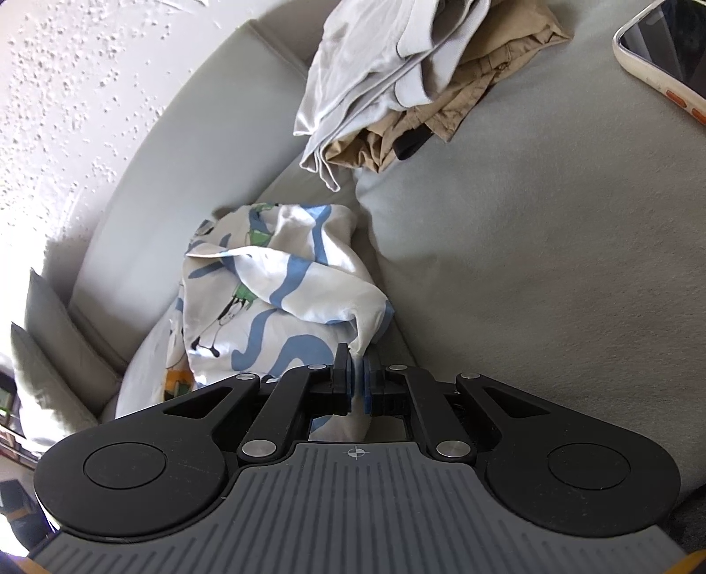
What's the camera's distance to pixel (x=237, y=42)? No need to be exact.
Its depth is about 16 in.

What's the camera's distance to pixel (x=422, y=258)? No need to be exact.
Its depth is about 8 in.

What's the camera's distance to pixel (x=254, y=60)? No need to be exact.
Its depth is about 16 in.

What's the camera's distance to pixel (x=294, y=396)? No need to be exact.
Its depth is about 3 in.

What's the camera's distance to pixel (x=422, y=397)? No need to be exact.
Its depth is about 3 in.

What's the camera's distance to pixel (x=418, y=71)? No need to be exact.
Its depth is about 6 in.

